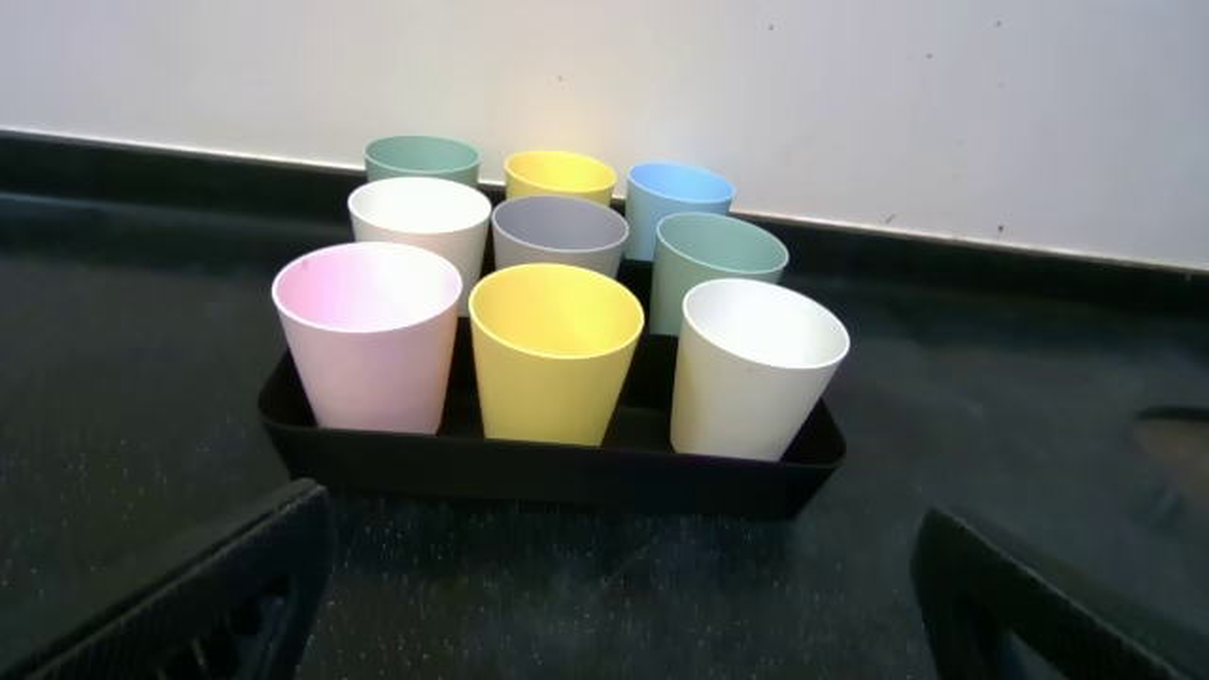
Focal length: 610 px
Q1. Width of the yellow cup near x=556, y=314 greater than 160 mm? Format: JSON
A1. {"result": false}

